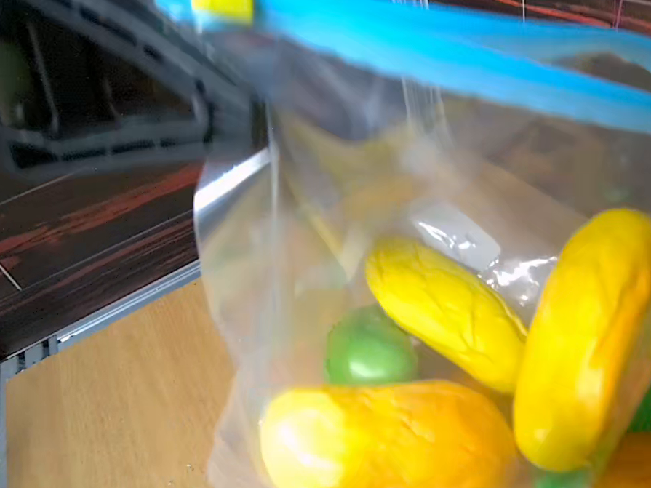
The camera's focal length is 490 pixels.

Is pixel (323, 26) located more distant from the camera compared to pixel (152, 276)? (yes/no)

no

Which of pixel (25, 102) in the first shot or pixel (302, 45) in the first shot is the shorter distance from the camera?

pixel (302, 45) in the first shot

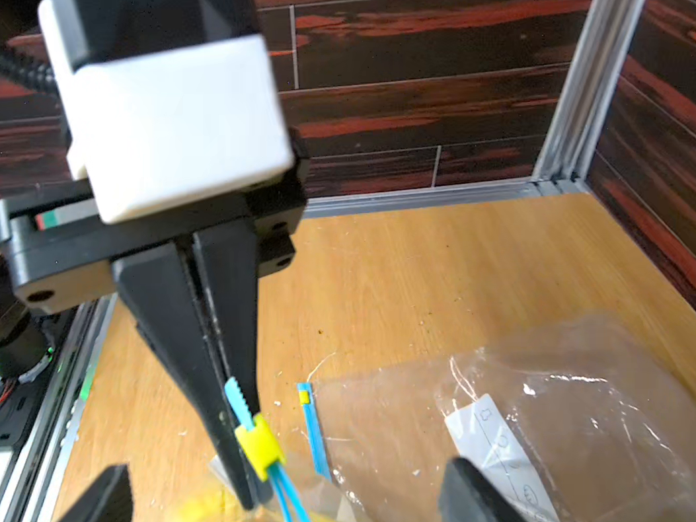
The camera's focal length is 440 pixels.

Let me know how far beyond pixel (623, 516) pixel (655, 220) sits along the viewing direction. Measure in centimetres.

roughly 20.8 cm

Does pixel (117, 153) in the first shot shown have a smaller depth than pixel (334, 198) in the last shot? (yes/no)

yes

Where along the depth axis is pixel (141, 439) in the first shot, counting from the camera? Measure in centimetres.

roughly 54.2 cm

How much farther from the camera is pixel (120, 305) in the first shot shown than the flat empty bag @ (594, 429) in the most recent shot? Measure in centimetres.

27.3 cm

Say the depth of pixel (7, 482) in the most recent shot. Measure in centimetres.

roughly 40.8 cm

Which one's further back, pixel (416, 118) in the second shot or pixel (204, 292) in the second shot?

pixel (416, 118) in the second shot

